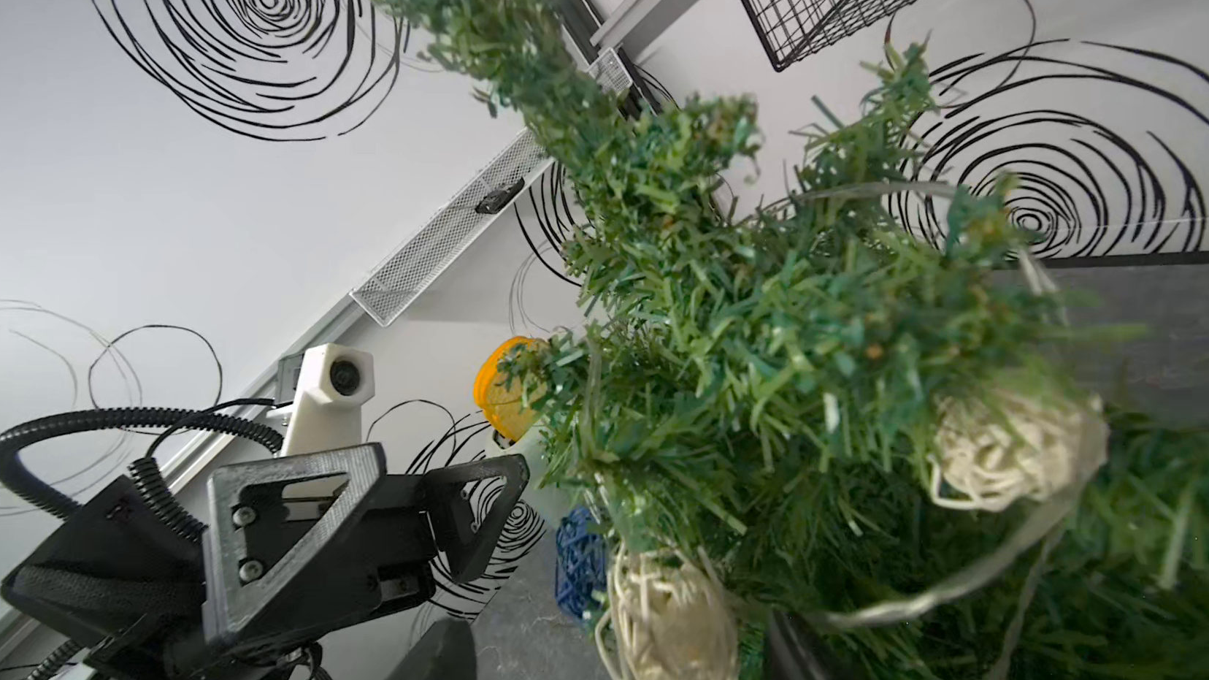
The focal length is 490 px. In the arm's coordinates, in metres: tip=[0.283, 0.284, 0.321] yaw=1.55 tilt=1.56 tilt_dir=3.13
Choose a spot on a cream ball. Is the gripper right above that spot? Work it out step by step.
Cream ball: pixel (669, 642)
Where the gripper would land: (637, 653)
Offset right in the image ≈ 0.006 m
Offset up in the image ≈ 0.001 m
Image right, in the arm's axes = (cos(yaw), sin(yaw)) = (cos(1.55), sin(1.55)) = (0.021, 1.000)
Image up, in the arm's axes = (-sin(yaw), cos(yaw)) = (-1.000, 0.021)
Move = offset right · image right + offset up · image up = 0.006 · (0.021, 1.000) + 0.001 · (-1.000, 0.021) = (-0.001, 0.006) m
New position = tip + move = (0.283, 0.284) + (-0.001, 0.006) = (0.282, 0.290) m
Distance to move = √((-0.001)² + 0.006²) = 0.006 m
Lined up (within 0.02 m)? 0.006 < 0.02, so yes
